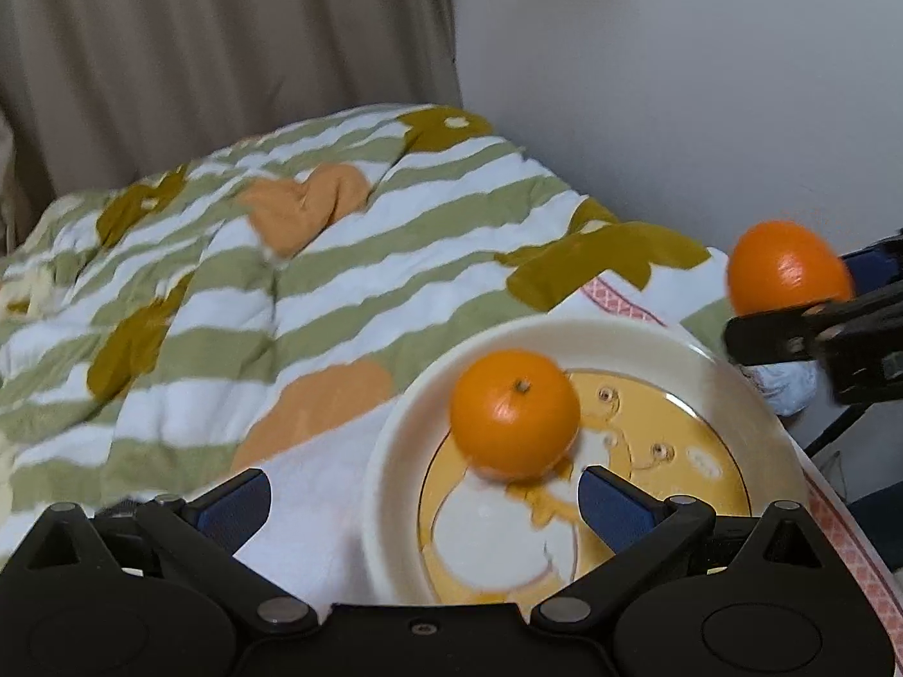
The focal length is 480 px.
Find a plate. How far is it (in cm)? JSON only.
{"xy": [672, 419], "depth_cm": 22.8}
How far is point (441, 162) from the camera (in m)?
0.781
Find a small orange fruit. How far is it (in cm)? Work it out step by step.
Location: (515, 410)
Endpoints: (515, 349), (515, 480)
Size in pixels = 480 - 349 = 131 px
Real size ~ 5.7 cm
Distance = focal length * real size / size in pixels = 480 * 5.7 / 131 = 20.9 cm
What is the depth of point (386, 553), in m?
0.177
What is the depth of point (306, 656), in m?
0.052
